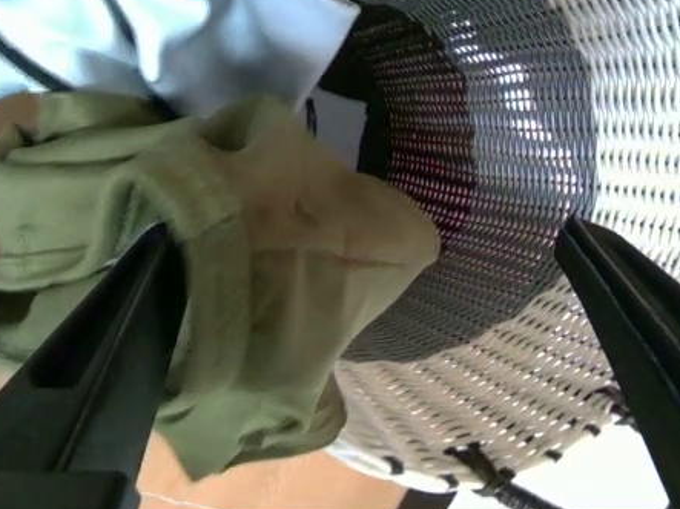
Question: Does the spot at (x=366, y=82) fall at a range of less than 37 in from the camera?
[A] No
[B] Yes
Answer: [B]

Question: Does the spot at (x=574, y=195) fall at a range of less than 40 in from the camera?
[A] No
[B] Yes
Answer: [B]

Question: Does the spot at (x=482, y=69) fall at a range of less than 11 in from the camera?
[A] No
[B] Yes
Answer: [A]

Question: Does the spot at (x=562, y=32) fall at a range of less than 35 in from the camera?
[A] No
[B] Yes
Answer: [B]

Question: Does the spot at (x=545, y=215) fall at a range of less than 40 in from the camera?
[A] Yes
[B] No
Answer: [A]

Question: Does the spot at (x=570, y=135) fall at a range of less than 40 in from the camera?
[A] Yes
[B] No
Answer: [A]

